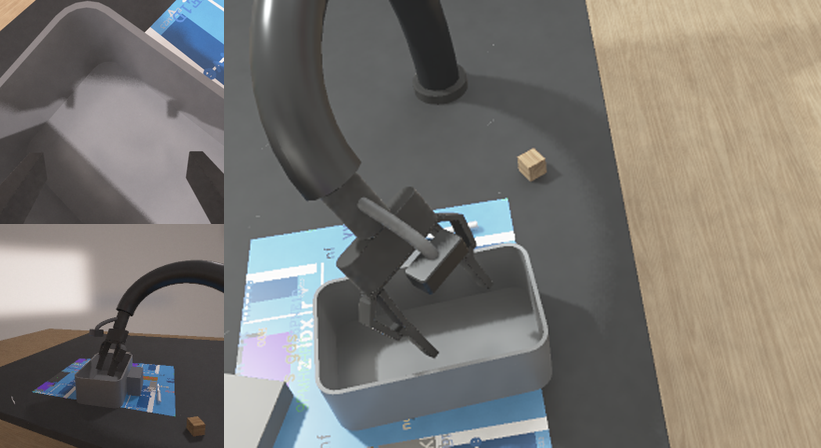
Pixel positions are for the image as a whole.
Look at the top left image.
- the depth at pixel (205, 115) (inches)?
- 5.6 in
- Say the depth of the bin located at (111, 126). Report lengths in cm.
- 19.5 cm
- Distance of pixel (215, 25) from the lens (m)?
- 0.197 m
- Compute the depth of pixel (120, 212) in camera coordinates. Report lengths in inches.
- 7.1 in
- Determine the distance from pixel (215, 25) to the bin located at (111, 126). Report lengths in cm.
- 15.4 cm
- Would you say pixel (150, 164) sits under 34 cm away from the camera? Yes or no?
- yes
